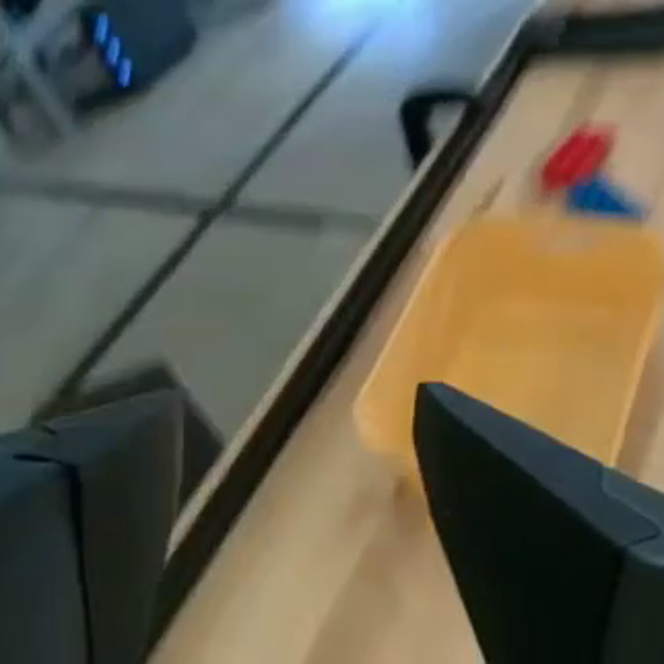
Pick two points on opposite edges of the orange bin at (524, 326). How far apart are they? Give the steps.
Physical size: about 18.2 cm
Opposite edges: (384, 349), (650, 339)
Apparent size = sqrt((650 - 384)^2 + (349 - 339)^2) = 266 px
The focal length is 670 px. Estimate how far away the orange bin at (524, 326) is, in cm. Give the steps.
Depth = focal length * physical size / apparent size = 670 * 18.2 / 266 = 45.8 cm
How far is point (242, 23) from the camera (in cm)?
354.1
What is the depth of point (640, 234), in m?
0.408
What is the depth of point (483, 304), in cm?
50.2
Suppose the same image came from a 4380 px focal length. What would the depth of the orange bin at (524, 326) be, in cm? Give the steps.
Depth = focal length * physical size / apparent size = 4380 * 18.2 / 266 = 299.7 cm
